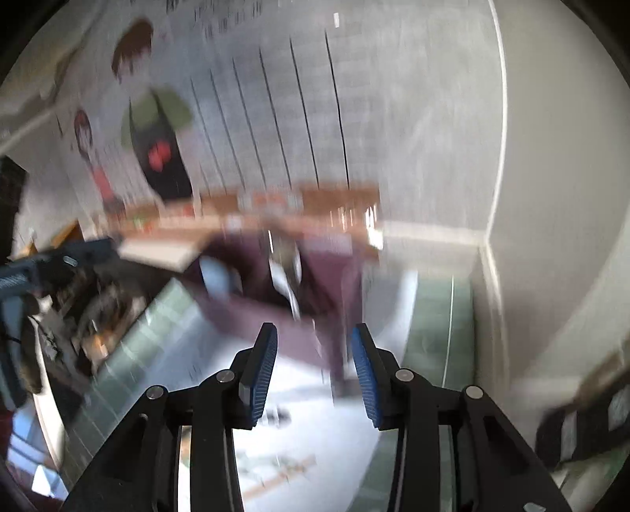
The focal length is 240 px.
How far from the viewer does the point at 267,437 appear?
192 mm

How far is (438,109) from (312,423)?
339 mm

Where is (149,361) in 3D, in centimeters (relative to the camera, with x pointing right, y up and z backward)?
(-23.9, -13.6, -27.1)

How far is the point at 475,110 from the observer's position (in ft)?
0.552

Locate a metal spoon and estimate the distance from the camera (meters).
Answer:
(288, 275), 0.221 meters

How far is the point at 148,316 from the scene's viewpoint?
0.323 meters

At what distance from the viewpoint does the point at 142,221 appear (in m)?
0.533

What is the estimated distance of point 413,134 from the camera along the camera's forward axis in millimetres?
218

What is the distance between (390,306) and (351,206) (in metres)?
0.137

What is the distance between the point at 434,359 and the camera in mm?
217

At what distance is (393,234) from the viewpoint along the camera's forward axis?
1.000 ft

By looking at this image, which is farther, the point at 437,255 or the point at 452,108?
the point at 437,255

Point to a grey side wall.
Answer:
(551, 196)

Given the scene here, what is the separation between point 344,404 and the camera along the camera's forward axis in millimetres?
207

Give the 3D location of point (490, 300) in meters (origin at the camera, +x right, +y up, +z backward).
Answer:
(0.180, -0.033, -0.199)

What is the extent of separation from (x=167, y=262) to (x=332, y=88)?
0.456 metres

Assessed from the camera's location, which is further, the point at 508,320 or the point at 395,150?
the point at 395,150

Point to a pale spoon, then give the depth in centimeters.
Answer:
(217, 275), 18.0 centimeters

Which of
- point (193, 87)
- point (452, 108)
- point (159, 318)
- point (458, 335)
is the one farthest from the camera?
point (159, 318)

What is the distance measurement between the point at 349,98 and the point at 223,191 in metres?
0.252
